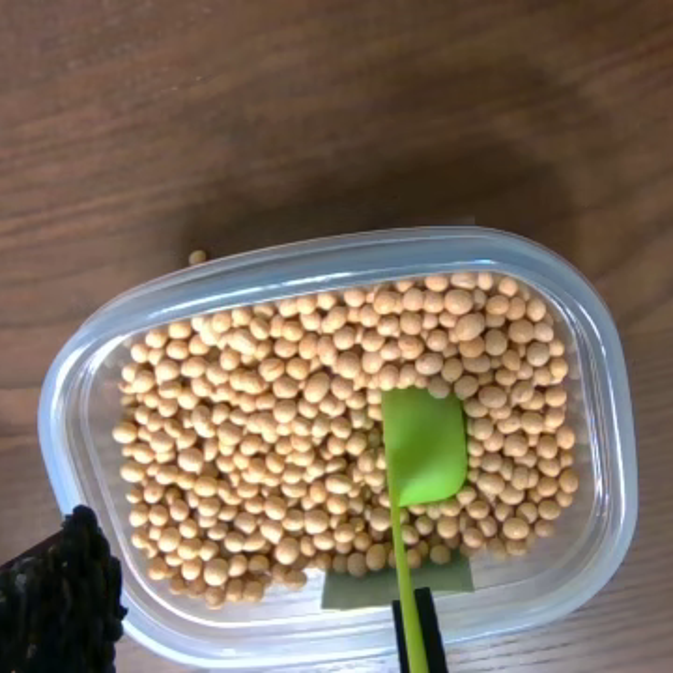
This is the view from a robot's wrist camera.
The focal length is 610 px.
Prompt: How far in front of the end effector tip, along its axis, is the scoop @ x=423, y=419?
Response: Approximately 3.2in

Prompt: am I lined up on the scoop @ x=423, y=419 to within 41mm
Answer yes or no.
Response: Yes

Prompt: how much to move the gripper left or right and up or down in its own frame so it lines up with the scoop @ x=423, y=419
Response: Right 0.3in and down 1.0in

